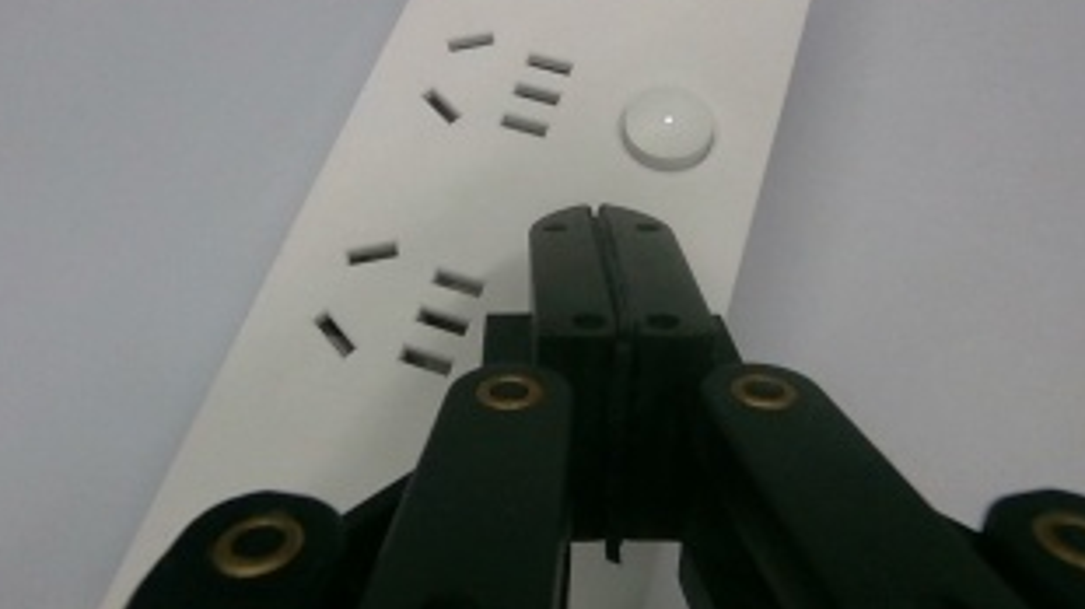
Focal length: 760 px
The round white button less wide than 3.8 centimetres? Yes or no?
Yes.
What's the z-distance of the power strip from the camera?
About 11.6 centimetres.
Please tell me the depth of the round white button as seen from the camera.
About 12.4 centimetres.
